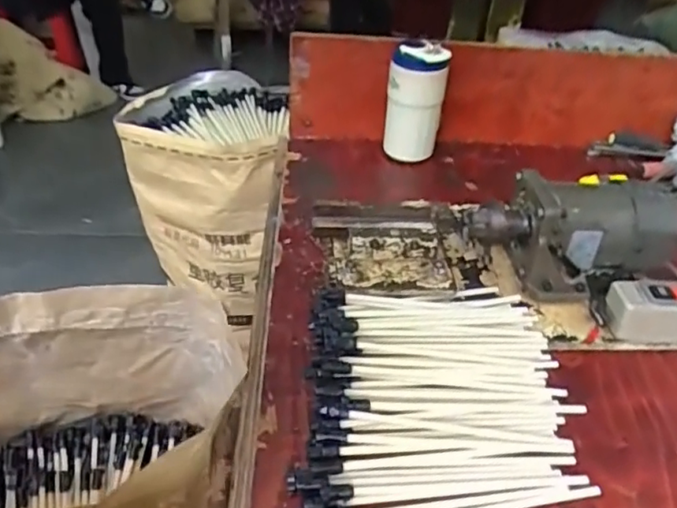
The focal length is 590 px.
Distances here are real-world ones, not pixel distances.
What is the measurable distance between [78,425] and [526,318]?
1.811 feet

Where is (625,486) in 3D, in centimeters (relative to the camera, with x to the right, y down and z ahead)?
(21.7, 17.6, 45.1)

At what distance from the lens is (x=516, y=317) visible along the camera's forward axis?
57.5 cm

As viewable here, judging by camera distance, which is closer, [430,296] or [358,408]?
[358,408]

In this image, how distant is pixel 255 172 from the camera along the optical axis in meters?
0.94

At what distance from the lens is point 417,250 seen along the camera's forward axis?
61.2cm

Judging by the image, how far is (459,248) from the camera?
68.5 cm

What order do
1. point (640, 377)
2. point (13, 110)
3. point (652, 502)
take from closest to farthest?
point (652, 502) → point (640, 377) → point (13, 110)

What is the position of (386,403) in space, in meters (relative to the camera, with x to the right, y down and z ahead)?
(0.039, 0.122, 0.487)

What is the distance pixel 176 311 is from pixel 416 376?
24.6cm

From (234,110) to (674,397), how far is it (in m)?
0.79

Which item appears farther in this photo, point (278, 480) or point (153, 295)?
point (153, 295)

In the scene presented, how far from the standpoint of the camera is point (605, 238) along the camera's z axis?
0.60m

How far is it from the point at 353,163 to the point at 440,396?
45.0 centimetres

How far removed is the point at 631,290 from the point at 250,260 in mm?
662

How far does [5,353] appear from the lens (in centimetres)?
61.4

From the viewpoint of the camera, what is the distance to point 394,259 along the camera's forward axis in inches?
24.15

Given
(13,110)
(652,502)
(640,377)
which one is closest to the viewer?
(652,502)

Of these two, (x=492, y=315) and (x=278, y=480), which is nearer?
(x=278, y=480)

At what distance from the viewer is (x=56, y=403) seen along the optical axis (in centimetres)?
69.4

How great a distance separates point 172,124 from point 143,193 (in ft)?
0.47

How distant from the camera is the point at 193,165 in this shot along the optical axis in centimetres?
94.8

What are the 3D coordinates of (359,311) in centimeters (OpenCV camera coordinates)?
(2.0, 5.3, 54.9)
